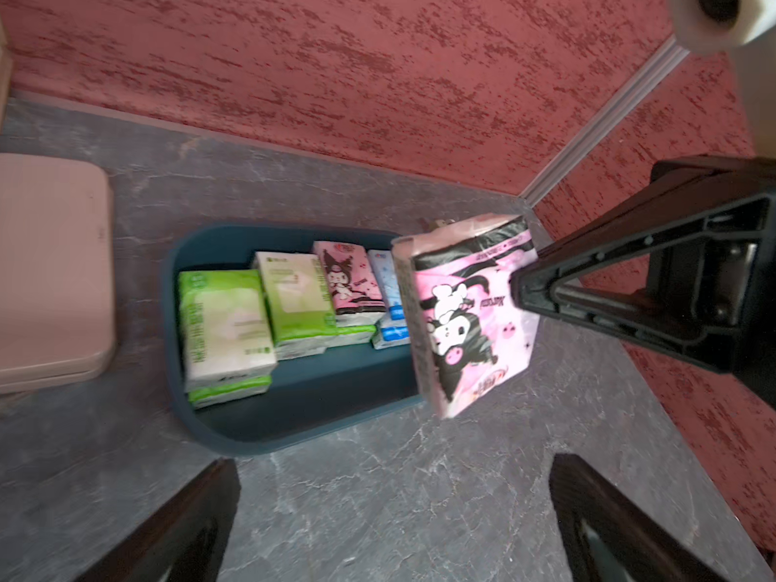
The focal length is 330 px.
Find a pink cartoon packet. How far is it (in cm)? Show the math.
Pixel: (472, 334)
Opposite edges: (458, 222), (490, 388)
Span in pixels = sqrt((490 - 458)^2 + (388 - 222)^2) = 169 px
True span ≈ 6.9 cm
Distance = focal length * true span / span in pixels = 330 * 6.9 / 169 = 13.5 cm
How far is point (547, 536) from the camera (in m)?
0.328
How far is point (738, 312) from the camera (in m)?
0.112
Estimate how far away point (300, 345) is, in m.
0.258
